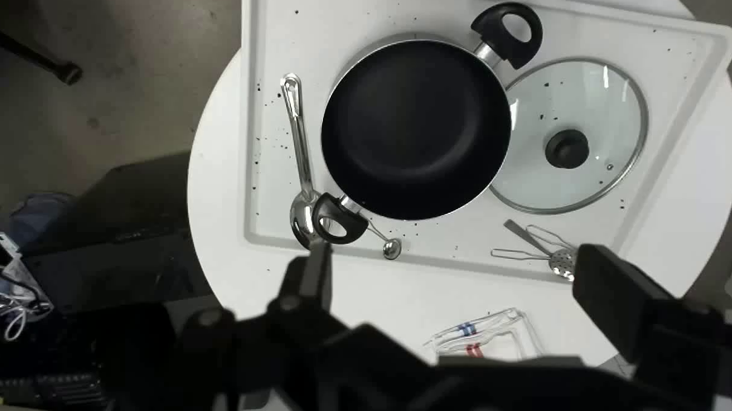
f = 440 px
Query: What distance is the small ladle located at [392, 249] from the camera at? Tell me briefly.
Result: Somewhere near 78.3 cm.
Query: What's the distance from my viewpoint to the surface at [62, 298]? Tell me briefly.
Result: The surface at [62, 298] sits about 121.7 cm away.
Query: Does the surface at [0, 53] or the surface at [599, 176] sit farther from the camera? Tell me briefly.
Result: Farther: the surface at [0, 53]
Query: At what distance from the camera does the surface at [692, 231] appear? Tell me briefly.
Result: That's 76.1 cm.
Query: From this vantage point, how far off is the surface at [380, 334]? Tell me briefly.
Result: I'd say 9.8 cm.
Query: How far off is the surface at [187, 159] from whoever took this picture? Tell me briefly.
Result: 151.4 cm or so.
